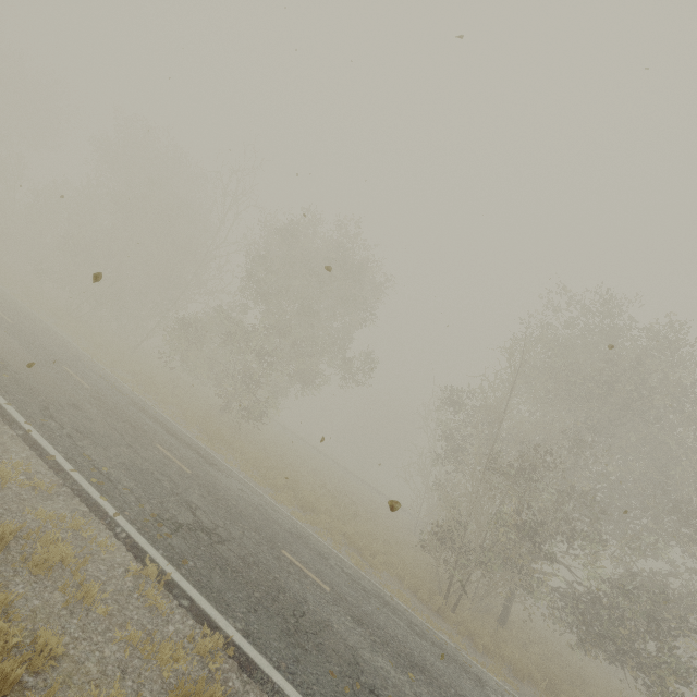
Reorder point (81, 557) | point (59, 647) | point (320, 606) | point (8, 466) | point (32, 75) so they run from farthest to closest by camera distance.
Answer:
point (32, 75) → point (320, 606) → point (8, 466) → point (81, 557) → point (59, 647)

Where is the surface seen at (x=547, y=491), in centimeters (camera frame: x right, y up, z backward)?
(872, -629, -1530)

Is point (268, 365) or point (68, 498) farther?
point (268, 365)

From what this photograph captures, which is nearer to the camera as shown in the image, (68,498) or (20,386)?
(68,498)

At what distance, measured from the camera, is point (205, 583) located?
19.8 feet

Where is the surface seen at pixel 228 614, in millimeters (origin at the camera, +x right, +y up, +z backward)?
(-1955, -4325, -5660)

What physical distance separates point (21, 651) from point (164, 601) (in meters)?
1.85

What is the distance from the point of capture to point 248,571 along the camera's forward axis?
7.14 m

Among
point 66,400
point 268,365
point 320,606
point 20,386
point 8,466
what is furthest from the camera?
point 268,365

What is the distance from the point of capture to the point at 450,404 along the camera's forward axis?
19.8 meters

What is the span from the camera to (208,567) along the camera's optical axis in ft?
21.2

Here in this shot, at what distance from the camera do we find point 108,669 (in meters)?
3.91

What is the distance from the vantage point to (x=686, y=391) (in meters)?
15.0

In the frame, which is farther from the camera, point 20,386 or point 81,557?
point 20,386

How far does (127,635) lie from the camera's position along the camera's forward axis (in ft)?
14.4

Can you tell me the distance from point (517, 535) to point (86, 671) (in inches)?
542

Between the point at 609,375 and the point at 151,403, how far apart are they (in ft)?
66.7

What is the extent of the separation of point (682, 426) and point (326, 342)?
18018 millimetres
